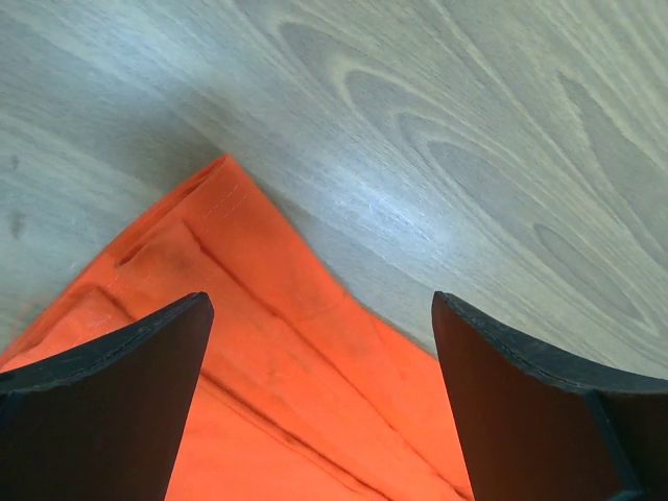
Please report the distance between the lens and the point at column 635, row 330.
12.7 inches

Please report the distance between the lens and the point at column 382, row 102.
7.9 inches

Please report the distance between the lens and the point at column 338, row 77.
7.5 inches

Please report the distance between the lens and the point at column 342, row 268.
8.7 inches

Please report the distance between the lens and the point at column 149, row 377.
4.0 inches

